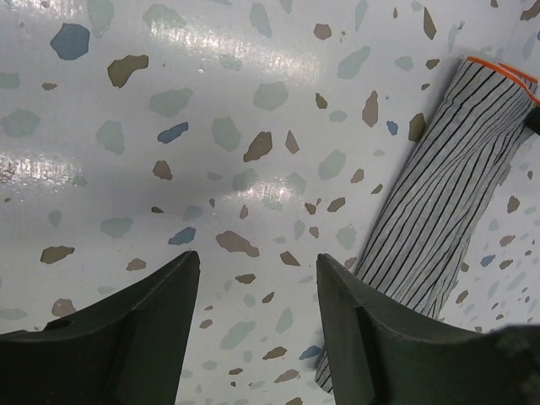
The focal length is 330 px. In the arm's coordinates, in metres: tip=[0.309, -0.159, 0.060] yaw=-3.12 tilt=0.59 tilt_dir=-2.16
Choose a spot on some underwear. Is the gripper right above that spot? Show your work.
Underwear: at (443, 207)
Spot straight below the gripper: (230, 218)
Gap right in the image ≈ 0.163 m
Gap up in the image ≈ -0.014 m (as if seen from straight overhead; perspective puts the point's pixel above the landing spot)
Image right, in the arm's axes = (cos(yaw), sin(yaw)) = (cos(-3.12), sin(-3.12)) = (-1.000, -0.022)
Image up, in the arm's axes = (-sin(yaw), cos(yaw)) = (0.022, -1.000)
Move = gap right × image right + gap up × image up = 0.163 × (-1.000, -0.022) + (-0.014) × (0.022, -1.000) = (-0.163, 0.010) m
Target = tip + move = (0.309, -0.159) + (-0.163, 0.010) = (0.146, -0.149) m
Distance to move = √((-0.163)² + 0.010²) = 0.163 m
Lined up (within 0.02 m)? 0.163 ≥ 0.02, so no
